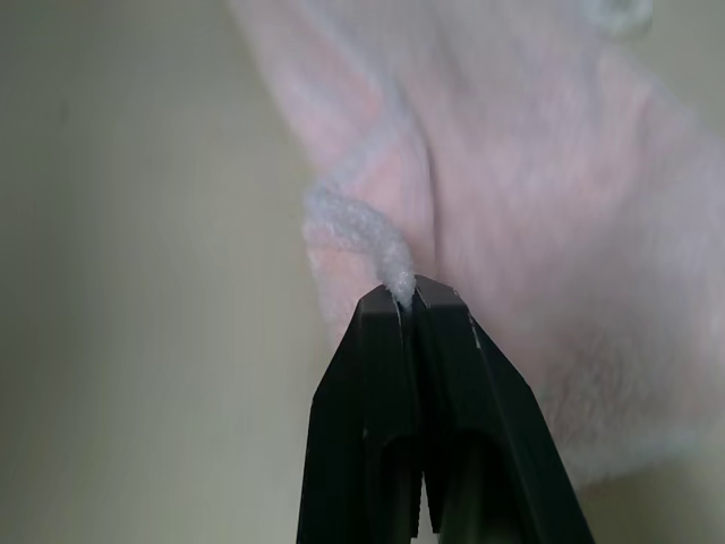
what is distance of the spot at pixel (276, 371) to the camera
Approximately 13.1 cm.
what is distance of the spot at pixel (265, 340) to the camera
Approximately 13.3 cm.
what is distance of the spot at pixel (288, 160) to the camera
Approximately 16.2 cm.
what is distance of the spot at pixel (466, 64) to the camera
Approximately 19.1 cm.
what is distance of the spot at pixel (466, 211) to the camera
Approximately 14.2 cm.
